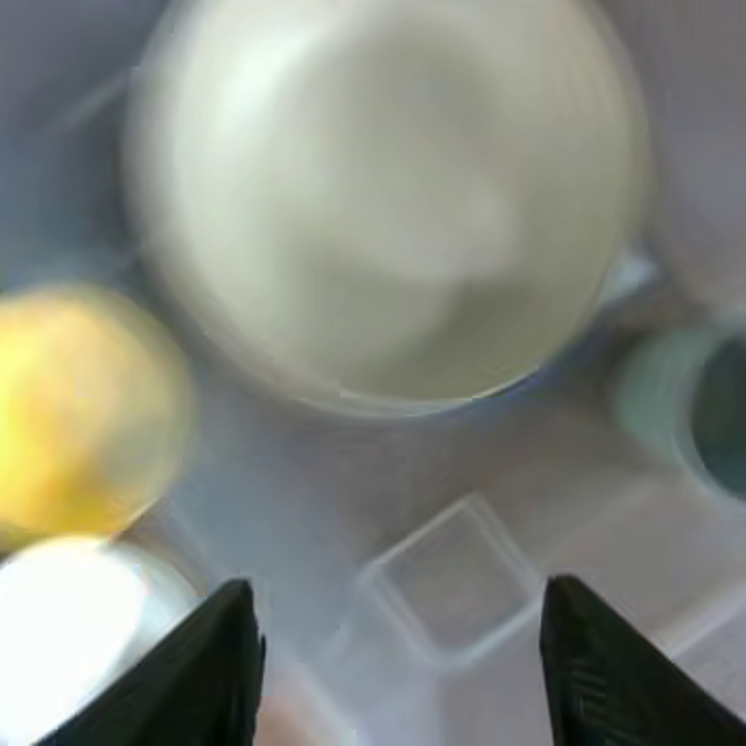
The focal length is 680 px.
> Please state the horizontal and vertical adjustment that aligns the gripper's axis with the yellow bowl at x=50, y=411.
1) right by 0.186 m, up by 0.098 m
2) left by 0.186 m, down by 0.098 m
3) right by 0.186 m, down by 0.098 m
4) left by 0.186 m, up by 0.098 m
2) left by 0.186 m, down by 0.098 m
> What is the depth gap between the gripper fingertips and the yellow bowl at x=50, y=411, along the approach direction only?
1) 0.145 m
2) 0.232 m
2) 0.232 m
